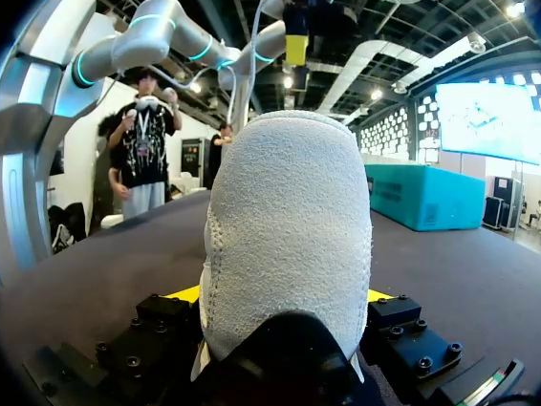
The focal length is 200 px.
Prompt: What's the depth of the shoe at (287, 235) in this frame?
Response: 6.1 cm

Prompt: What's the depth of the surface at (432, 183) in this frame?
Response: 31.9 cm

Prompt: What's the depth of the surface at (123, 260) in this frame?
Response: 20.0 cm

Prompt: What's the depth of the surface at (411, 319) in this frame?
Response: 6.0 cm

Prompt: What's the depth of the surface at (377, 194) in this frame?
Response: 52.7 cm

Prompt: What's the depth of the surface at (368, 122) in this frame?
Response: 653.0 cm

